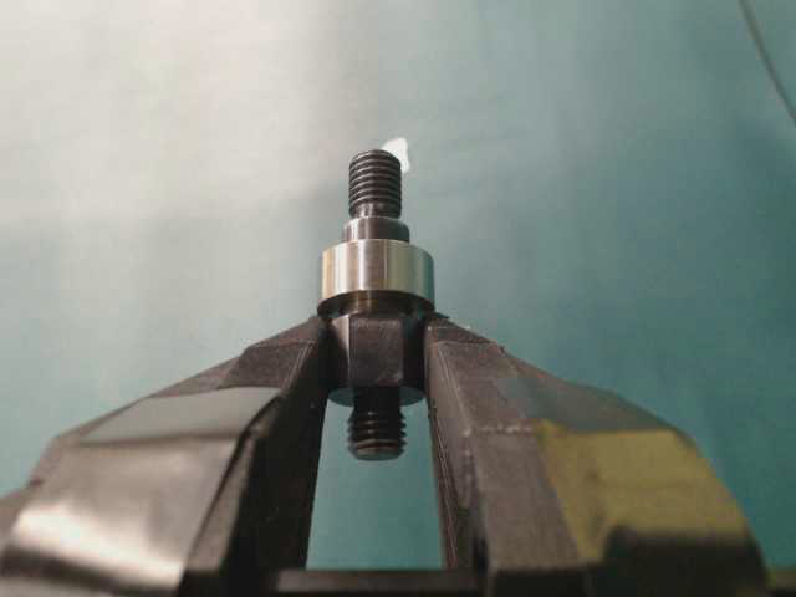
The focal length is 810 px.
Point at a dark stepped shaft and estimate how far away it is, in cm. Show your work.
Position in the image: (376, 185)
Opposite edges: (374, 215), (376, 149)
Apparent size = √((376 − 374)² + (215 − 149)²) = 66 px
Physical size ≈ 1.3 cm
Distance from the camera = focal length × physical size / apparent size = 810 × 1.3 / 66 = 16.0 cm
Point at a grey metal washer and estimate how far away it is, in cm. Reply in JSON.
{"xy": [376, 277], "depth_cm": 14.9}
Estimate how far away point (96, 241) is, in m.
0.248
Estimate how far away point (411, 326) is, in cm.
14.6
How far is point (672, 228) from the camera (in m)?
0.230
